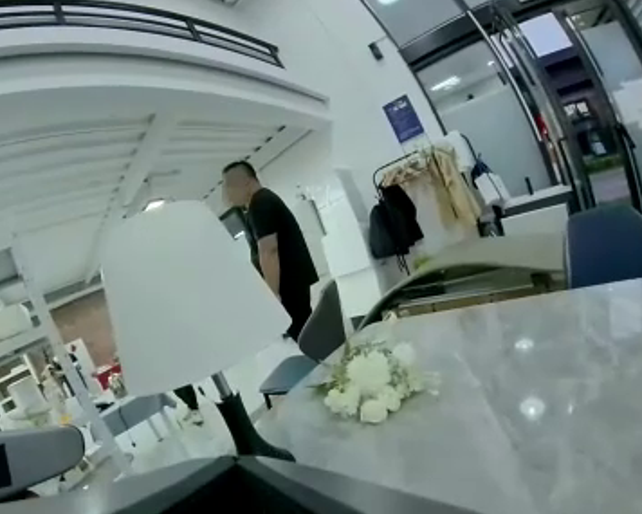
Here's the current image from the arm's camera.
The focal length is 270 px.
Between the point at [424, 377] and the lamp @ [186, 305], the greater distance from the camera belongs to the point at [424, 377].
